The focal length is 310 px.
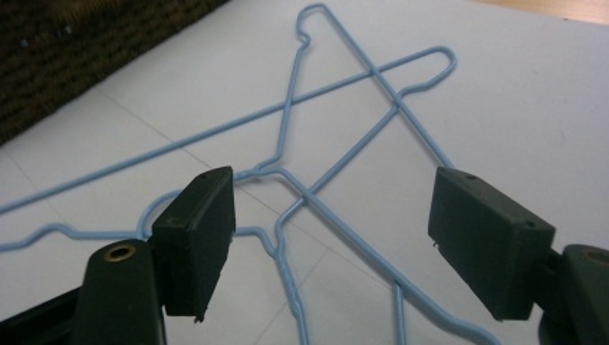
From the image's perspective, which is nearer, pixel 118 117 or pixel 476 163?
pixel 476 163

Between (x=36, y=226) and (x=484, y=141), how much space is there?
0.314 meters

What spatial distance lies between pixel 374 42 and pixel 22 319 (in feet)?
0.995

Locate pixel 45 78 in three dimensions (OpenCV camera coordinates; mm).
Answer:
(-229, -83, 274)

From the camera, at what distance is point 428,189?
0.194 m

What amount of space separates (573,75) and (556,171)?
10.0 cm

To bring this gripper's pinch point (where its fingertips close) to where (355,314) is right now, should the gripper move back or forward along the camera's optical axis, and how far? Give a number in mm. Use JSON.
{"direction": "forward", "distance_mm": 45}

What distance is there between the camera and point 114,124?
27.1 centimetres

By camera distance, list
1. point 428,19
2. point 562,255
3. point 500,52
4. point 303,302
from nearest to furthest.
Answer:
point 562,255 → point 303,302 → point 500,52 → point 428,19

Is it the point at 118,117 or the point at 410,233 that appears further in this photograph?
the point at 118,117

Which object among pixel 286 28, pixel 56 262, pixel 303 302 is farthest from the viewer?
pixel 286 28

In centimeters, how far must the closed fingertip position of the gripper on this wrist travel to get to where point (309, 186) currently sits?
9.5

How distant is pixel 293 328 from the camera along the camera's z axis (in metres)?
0.157

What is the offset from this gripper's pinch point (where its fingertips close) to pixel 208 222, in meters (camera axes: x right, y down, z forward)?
(-0.032, 0.006, -0.035)

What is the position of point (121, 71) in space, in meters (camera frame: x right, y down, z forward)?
(-0.188, -0.103, 0.319)

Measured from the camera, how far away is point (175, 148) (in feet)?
0.802

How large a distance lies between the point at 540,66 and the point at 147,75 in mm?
349

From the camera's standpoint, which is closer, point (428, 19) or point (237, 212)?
point (237, 212)

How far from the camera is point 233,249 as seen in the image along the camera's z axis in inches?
7.38

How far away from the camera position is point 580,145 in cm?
19.8

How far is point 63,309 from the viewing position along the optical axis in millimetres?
60

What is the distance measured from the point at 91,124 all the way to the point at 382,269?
272mm

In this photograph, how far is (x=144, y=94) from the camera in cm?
29.2

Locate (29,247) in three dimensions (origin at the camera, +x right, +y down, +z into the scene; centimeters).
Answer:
(-18.3, 5.1, 20.6)

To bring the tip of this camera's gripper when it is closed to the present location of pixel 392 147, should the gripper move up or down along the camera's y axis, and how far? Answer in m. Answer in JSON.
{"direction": "up", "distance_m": 0.024}

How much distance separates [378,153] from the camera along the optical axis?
21.6 centimetres
